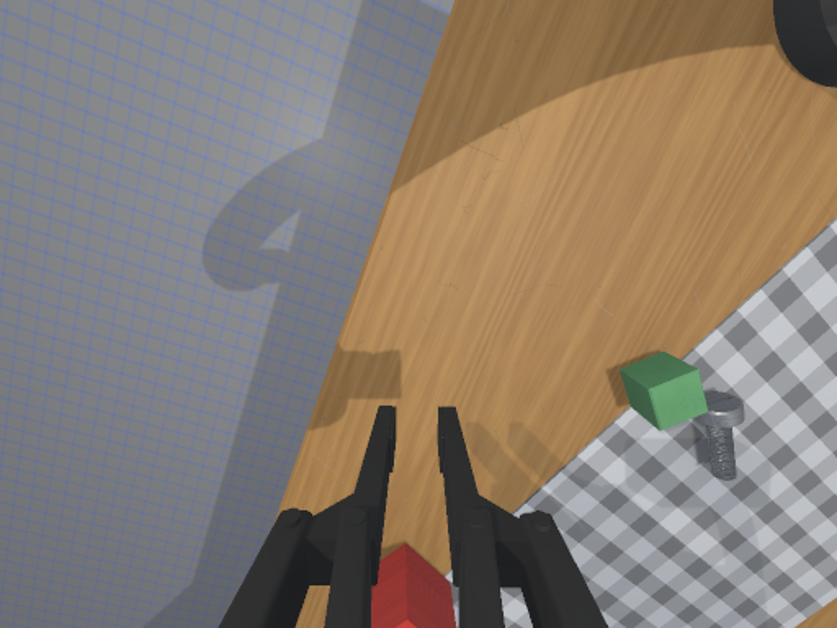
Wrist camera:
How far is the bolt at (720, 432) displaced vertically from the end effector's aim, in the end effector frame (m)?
down 0.044m
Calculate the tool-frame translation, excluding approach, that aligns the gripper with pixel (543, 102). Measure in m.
right 0.059m; up 0.125m
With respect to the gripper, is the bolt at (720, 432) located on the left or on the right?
right
